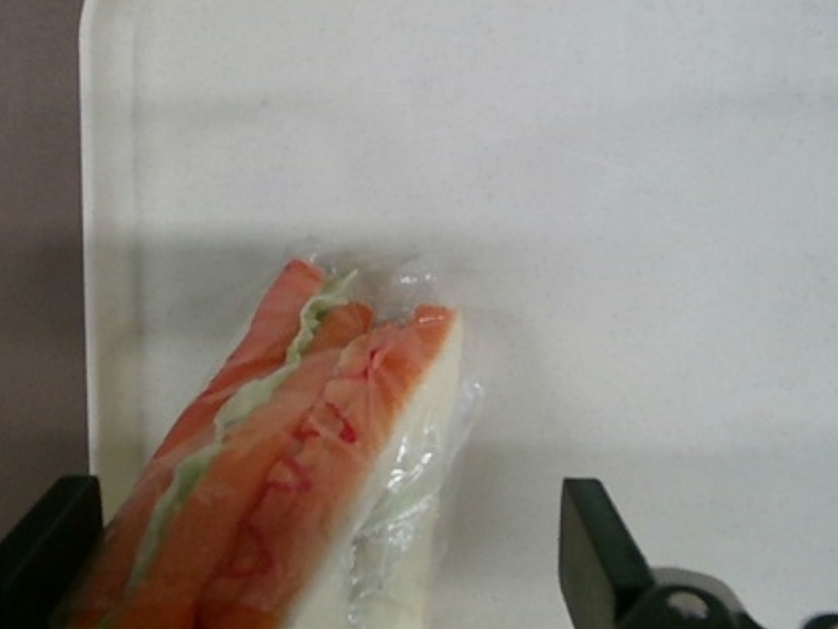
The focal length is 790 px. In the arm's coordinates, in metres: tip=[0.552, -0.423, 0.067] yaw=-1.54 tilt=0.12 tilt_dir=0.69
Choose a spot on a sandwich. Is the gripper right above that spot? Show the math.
Sandwich: at (280, 504)
Going straight down, the gripper lands at: (337, 492)
Offset right in the picture ≈ -0.006 m
Offset up in the picture ≈ 0.007 m
Picture right, in the arm's axes = (cos(yaw), sin(yaw)) = (cos(-1.54), sin(-1.54)) = (0.031, -1.000)
Picture up, in the arm's axes = (-sin(yaw), cos(yaw)) = (1.000, 0.031)
Move = offset right · picture right + offset up · picture up = -0.006 · (0.031, -1.000) + 0.007 · (1.000, 0.031) = (0.007, 0.006) m
Target = tip + move = (0.552, -0.423) + (0.007, 0.006) = (0.559, -0.417) m
Length of the move = √(0.007² + 0.006²) = 0.009 m
Lined up (within 0.02 m)? 0.009 < 0.02, so yes
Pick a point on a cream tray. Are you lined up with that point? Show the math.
Cream tray: at (654, 150)
Going straight down, the gripper lands at: (337, 492)
Offset right in the picture ≈ 0.079 m
Offset up in the picture ≈ 0.073 m
Picture right, in the arm's axes = (cos(yaw), sin(yaw)) = (cos(-1.54), sin(-1.54)) = (0.031, -1.000)
Picture up, in the arm's axes = (-sin(yaw), cos(yaw)) = (1.000, 0.031)
Move = offset right · picture right + offset up · picture up = 0.079 · (0.031, -1.000) + 0.073 · (1.000, 0.031) = (0.075, -0.077) m
Target = tip + move = (0.552, -0.423) + (0.075, -0.077) = (0.627, -0.500) m
Length of the move = √(0.075² + (-0.077)²) = 0.107 m
Lined up (within 0.02 m)? 0.107 ≥ 0.02, so no
